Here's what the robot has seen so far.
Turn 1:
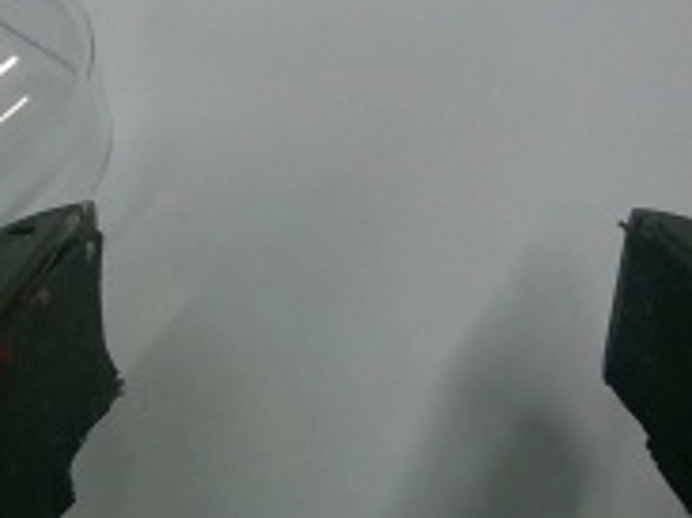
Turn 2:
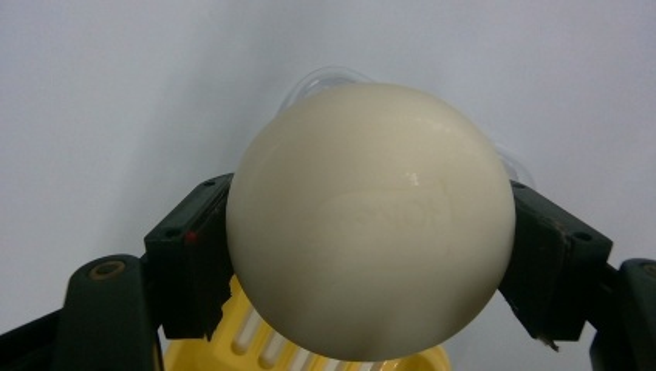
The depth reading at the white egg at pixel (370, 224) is 7.1cm.
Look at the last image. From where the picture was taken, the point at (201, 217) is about 7.7cm away.
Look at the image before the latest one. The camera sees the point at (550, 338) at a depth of 12.7cm.
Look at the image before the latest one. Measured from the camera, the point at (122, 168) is 13.0cm away.
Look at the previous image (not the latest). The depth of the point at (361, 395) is 11.8cm.
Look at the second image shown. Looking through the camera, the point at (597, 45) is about 17.1cm away.
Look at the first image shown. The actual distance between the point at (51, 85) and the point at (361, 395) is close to 7.2cm.
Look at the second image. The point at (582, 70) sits 17.3cm from the camera.
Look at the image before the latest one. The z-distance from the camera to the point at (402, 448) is 11.5cm.
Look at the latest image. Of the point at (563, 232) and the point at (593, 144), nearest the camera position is the point at (563, 232).
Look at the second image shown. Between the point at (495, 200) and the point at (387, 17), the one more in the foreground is the point at (495, 200).
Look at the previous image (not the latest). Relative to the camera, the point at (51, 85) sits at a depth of 13.3cm.
